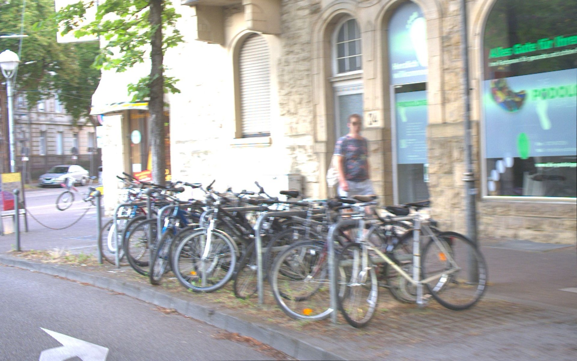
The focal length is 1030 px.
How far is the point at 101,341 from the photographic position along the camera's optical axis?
9081 millimetres

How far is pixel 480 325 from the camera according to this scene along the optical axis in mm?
8435

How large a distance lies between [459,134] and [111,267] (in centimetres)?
551

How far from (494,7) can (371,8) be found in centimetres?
291

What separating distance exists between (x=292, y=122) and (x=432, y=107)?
11.8 ft

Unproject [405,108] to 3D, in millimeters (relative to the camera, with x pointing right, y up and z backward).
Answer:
(1950, 1119, -16894)

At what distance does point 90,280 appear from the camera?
13305 millimetres

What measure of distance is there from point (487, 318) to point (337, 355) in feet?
5.80

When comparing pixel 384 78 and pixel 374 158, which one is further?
pixel 384 78

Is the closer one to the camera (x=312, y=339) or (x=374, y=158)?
(x=312, y=339)

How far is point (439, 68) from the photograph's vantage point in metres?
15.8

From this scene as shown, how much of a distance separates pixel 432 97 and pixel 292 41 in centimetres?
370

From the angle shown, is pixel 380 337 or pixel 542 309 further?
pixel 542 309

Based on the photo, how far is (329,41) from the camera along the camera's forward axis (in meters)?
18.2

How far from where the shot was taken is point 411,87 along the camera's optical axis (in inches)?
671

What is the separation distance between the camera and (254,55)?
20403mm

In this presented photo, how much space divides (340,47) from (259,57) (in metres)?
2.50

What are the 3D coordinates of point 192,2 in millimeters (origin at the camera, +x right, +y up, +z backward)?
(-1829, 3364, -19982)

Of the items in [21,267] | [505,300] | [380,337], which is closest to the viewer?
[380,337]

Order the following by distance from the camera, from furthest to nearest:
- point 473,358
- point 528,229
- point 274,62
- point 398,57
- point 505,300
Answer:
point 274,62
point 398,57
point 528,229
point 505,300
point 473,358

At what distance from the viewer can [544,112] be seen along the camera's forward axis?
13.9 meters

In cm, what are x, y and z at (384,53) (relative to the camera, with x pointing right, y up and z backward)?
(161, 201, -1686)

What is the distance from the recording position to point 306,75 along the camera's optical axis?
18750 millimetres
